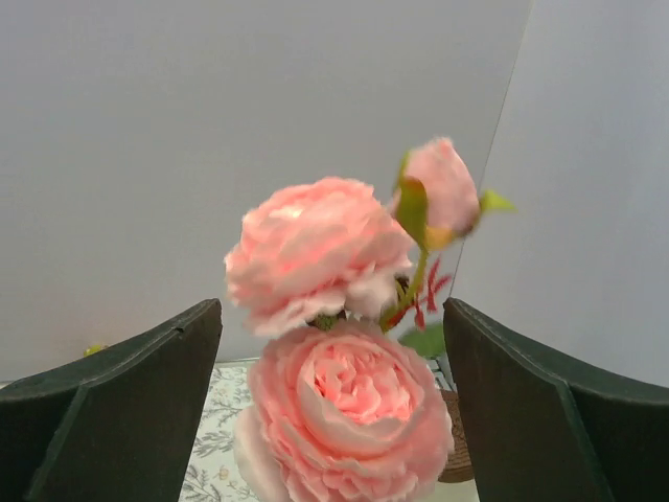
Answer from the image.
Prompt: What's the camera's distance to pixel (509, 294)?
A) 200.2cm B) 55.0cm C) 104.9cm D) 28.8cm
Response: B

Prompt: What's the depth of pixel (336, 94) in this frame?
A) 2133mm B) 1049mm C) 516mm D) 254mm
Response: C

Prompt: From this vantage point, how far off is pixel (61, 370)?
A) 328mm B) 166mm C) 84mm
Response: C

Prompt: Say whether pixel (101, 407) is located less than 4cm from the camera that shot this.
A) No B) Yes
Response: A

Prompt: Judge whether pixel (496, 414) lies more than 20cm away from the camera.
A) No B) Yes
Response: A

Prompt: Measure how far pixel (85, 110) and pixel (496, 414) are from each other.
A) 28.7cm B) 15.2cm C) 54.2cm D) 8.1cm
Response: C

